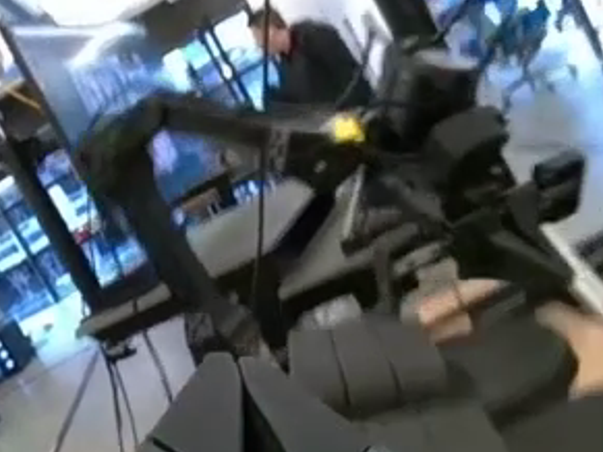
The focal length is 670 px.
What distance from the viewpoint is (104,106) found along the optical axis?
50.14 inches

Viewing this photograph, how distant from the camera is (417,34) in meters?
0.737

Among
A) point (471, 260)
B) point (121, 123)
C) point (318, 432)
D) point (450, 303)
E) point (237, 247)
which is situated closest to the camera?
point (318, 432)

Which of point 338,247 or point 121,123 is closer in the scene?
point 121,123

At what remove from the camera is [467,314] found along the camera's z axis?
0.820 m

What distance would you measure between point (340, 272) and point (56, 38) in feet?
2.216

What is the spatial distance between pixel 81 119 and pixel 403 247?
81.4 cm

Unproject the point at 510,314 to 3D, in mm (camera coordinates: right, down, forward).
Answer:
(227, 99, 793)

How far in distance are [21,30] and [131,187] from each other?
22.76 inches

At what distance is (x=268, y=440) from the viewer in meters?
0.080

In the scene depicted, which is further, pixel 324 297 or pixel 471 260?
pixel 324 297

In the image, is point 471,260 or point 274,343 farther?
point 274,343

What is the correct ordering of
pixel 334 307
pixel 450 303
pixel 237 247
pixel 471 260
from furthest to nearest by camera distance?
pixel 237 247
pixel 334 307
pixel 450 303
pixel 471 260

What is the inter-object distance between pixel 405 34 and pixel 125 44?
0.945 metres

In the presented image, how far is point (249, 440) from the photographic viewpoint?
84mm

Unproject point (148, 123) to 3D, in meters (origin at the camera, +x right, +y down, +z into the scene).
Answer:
(-0.155, -0.104, 0.669)

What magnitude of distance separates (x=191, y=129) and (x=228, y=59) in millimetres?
4447

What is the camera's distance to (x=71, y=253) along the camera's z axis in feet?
4.206

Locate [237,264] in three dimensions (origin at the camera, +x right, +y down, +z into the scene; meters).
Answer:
(-0.110, 0.065, 1.133)

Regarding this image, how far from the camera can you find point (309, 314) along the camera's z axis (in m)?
1.106

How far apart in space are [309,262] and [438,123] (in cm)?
60.2

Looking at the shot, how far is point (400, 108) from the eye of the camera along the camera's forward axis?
58.1 centimetres

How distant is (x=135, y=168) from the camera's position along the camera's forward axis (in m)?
0.705
